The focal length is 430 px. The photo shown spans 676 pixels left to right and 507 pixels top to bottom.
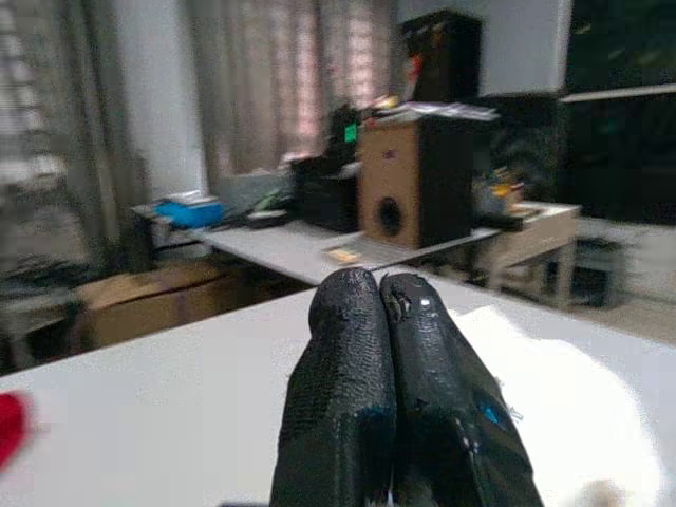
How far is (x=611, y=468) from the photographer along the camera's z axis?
0.366 meters

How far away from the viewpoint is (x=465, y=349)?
0.228ft

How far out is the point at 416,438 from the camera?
0.197ft

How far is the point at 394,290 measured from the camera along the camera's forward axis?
0.085 metres

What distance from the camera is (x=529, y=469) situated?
5.7 centimetres

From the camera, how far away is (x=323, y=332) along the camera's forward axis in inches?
2.84

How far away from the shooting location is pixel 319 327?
0.246 feet

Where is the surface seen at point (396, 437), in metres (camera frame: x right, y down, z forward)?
(0.008, 0.027, 0.061)

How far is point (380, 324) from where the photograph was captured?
0.074m

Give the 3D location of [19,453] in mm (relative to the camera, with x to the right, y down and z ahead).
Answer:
(-323, 204, 430)

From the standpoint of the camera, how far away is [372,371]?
0.206 feet
